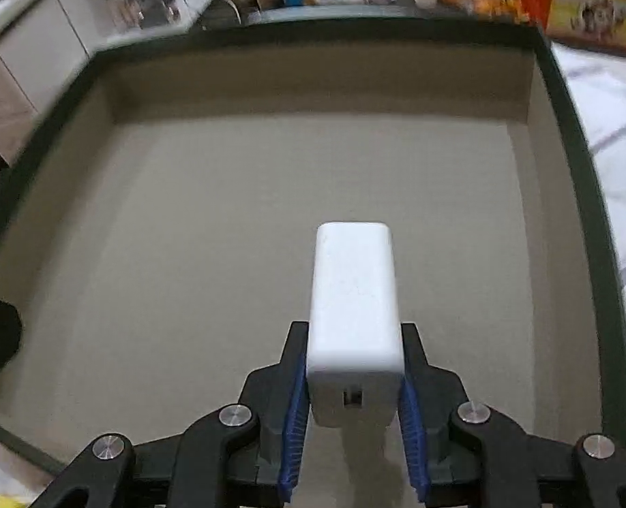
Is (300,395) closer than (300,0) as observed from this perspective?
Yes

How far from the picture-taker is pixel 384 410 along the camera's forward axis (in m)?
0.102

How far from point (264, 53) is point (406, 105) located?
0.290ft

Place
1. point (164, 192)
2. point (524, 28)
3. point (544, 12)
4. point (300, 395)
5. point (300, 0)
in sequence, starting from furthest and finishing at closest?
1. point (300, 0)
2. point (544, 12)
3. point (164, 192)
4. point (524, 28)
5. point (300, 395)

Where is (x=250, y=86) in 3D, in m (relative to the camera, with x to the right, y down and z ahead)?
(-0.040, -0.102, 0.243)

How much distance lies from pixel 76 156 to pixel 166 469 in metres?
0.234

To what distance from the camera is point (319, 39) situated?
0.696ft

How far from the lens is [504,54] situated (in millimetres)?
190

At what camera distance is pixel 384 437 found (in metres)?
0.143

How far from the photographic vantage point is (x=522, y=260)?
0.167 m

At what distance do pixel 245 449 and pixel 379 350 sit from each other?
0.123 feet

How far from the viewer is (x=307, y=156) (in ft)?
0.719

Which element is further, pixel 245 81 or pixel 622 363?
pixel 245 81

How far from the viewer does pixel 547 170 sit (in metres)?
0.173

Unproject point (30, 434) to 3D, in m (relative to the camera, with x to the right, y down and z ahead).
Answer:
(-0.146, 0.093, 0.164)

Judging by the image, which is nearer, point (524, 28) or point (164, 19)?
point (524, 28)

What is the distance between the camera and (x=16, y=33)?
0.700 m

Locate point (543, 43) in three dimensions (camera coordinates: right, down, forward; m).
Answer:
(0.112, -0.103, 0.165)

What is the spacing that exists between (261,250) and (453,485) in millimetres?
146

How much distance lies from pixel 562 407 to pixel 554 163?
105 millimetres

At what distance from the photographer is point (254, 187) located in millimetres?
215

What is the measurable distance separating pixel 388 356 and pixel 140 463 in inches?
2.30

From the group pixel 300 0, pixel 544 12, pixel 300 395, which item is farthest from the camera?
pixel 300 0
